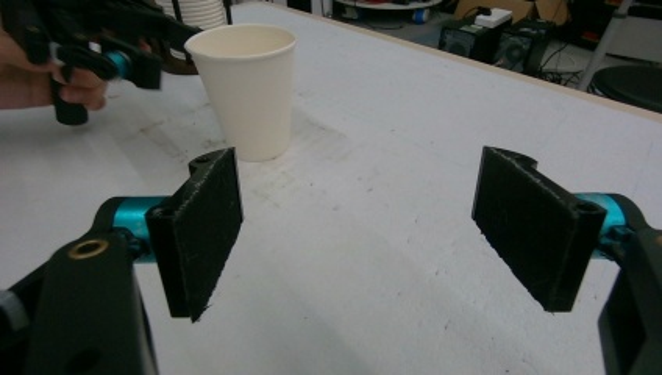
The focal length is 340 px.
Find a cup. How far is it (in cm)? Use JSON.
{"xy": [244, 88], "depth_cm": 23.2}
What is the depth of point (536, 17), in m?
2.055
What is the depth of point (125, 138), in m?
0.309
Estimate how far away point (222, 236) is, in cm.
9.8
